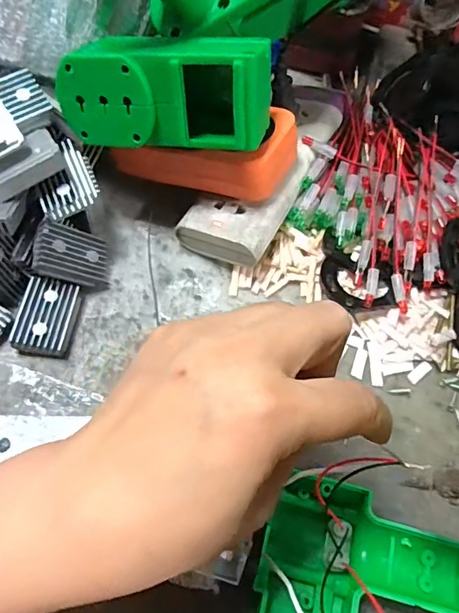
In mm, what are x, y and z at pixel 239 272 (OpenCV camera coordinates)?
(7, -24, 327)

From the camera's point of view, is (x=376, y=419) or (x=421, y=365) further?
(x=421, y=365)

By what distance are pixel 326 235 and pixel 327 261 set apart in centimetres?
2.3

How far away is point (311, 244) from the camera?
336 mm

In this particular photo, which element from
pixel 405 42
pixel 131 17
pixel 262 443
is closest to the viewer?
pixel 262 443

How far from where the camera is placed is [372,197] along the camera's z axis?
0.328 meters

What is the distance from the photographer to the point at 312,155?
0.337m

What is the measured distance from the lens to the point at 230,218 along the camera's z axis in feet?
1.015

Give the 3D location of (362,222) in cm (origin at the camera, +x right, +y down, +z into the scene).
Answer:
(9.4, -6.0, 33.3)

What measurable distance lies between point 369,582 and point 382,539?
0.022 m

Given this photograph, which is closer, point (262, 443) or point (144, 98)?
point (262, 443)

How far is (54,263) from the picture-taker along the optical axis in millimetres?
292

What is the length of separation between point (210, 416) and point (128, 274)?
0.675 ft

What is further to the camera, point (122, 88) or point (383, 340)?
point (383, 340)

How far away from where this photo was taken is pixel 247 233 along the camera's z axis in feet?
0.984

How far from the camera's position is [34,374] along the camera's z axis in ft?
0.902

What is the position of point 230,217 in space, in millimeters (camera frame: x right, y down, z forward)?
(1, -59, 309)

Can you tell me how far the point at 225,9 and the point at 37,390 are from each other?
247mm

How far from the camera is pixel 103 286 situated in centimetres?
31.6

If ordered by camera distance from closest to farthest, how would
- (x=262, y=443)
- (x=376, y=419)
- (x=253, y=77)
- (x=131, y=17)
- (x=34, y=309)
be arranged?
(x=262, y=443), (x=376, y=419), (x=253, y=77), (x=34, y=309), (x=131, y=17)

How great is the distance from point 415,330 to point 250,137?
162 mm

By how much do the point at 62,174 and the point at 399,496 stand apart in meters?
0.274

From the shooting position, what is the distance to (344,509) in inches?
10.00
